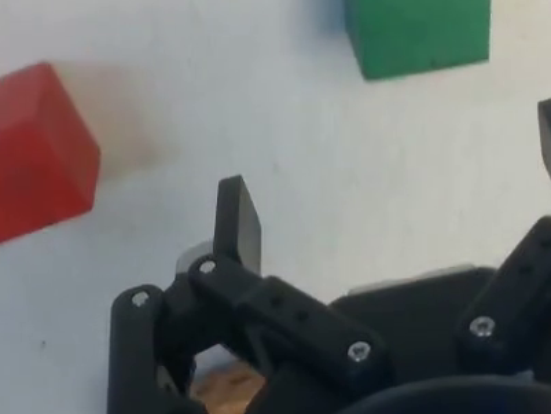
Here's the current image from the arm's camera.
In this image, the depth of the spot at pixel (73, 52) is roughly 369 mm.
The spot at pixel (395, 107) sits 397 mm from the camera.
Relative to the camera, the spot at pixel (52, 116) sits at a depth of 349 mm.
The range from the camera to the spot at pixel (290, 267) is 446 mm.
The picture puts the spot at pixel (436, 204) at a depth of 432 mm.
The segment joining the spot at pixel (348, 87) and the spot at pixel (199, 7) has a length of 76 mm.
